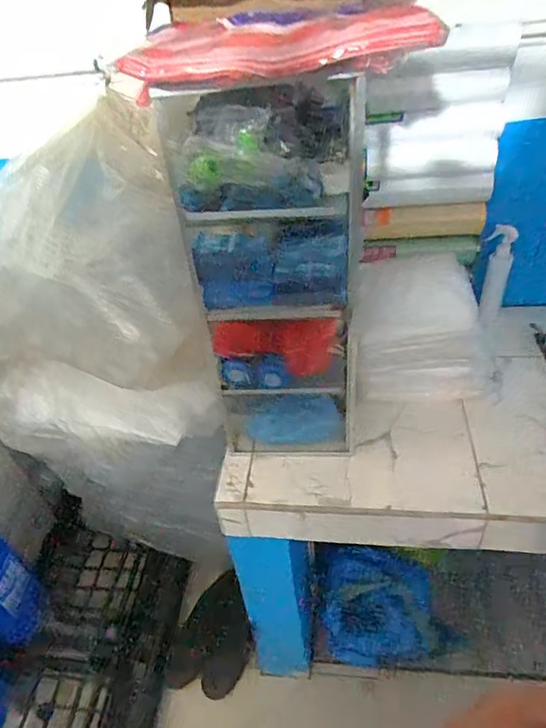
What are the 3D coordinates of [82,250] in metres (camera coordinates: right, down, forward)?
(-0.305, -0.181, 0.797)

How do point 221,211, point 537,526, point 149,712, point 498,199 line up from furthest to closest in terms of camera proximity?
point 149,712 → point 498,199 → point 537,526 → point 221,211

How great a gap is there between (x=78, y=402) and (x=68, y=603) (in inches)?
35.27

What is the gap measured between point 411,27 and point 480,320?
3.048 feet

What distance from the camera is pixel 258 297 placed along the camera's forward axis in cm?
75.8

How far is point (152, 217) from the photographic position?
86.9cm

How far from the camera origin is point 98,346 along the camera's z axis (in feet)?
2.675

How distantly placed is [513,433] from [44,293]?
0.886 meters

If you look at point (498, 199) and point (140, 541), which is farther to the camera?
point (140, 541)

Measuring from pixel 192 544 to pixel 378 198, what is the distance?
3.969 ft

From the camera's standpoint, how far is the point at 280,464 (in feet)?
3.072

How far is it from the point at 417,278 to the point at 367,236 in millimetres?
171

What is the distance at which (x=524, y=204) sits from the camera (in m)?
1.148

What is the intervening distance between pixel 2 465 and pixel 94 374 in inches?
29.38

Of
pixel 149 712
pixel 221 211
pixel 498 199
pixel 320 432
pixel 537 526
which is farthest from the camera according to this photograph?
pixel 149 712

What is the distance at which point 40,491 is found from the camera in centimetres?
145.9

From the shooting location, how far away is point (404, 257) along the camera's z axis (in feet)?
3.967

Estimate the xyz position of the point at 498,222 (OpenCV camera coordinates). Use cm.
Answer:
(51.5, -32.2, 116.9)

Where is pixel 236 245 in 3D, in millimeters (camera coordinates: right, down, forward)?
(-52, -165, 705)

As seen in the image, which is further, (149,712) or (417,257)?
(149,712)

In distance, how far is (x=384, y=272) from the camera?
122.5 cm

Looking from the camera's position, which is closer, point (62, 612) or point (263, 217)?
point (263, 217)

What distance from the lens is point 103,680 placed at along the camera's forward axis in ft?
4.662
